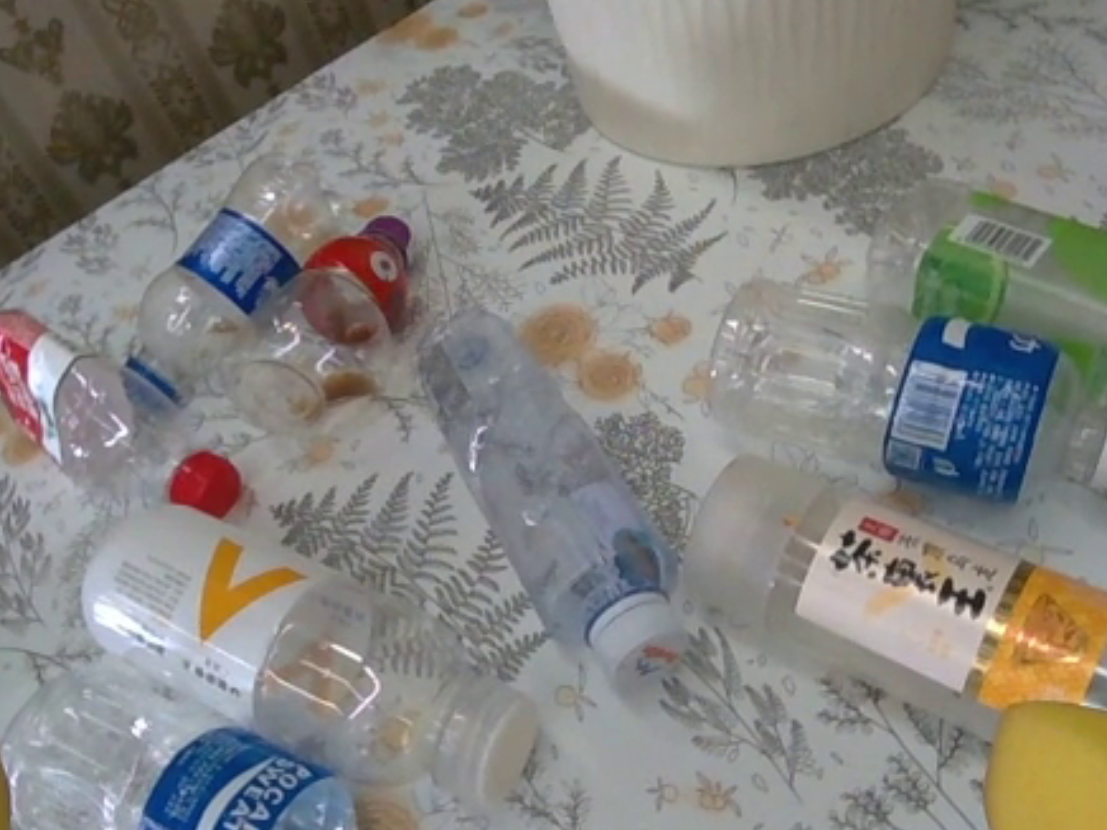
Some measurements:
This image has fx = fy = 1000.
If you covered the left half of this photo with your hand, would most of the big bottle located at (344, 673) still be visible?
no
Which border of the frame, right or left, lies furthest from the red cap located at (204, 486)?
right
